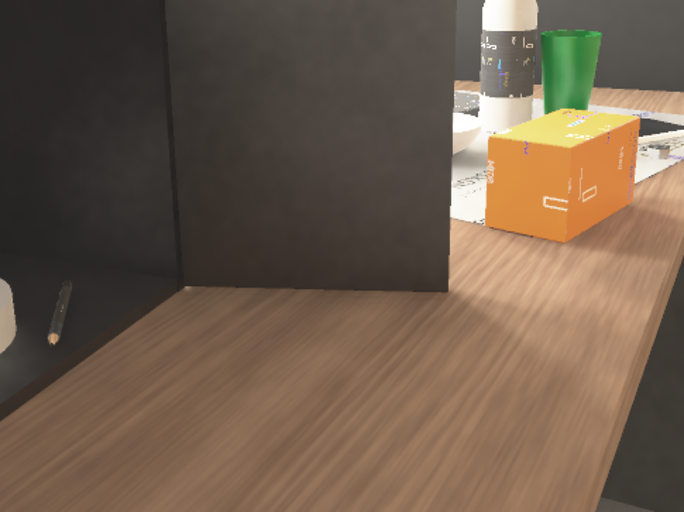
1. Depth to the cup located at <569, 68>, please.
Approximately 1.003 m.
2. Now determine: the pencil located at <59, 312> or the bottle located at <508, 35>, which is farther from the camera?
The bottle.
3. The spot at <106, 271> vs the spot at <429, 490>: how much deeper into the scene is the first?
Approximately 0.216 m.
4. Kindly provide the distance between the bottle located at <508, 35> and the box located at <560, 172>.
Approximately 0.376 m.
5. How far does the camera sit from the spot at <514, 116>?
Approximately 1.022 m.
